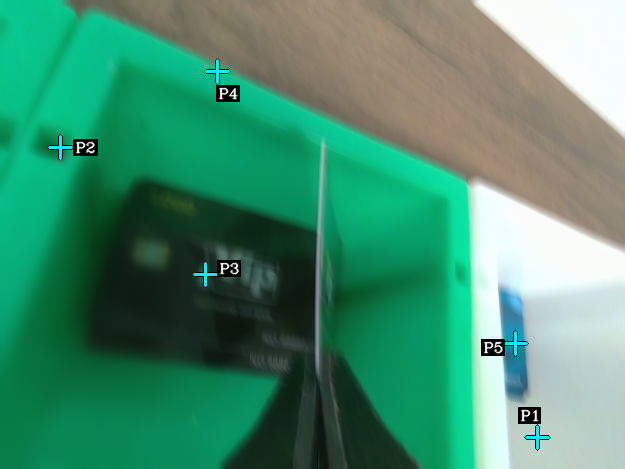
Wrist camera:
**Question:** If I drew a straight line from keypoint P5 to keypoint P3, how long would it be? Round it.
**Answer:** about 17 cm

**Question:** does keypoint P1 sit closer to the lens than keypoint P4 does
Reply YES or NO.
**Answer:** NO

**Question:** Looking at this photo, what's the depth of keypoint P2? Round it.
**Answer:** about 8 cm

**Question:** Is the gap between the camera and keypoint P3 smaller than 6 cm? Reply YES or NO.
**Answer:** NO

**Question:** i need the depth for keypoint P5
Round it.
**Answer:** about 21 cm

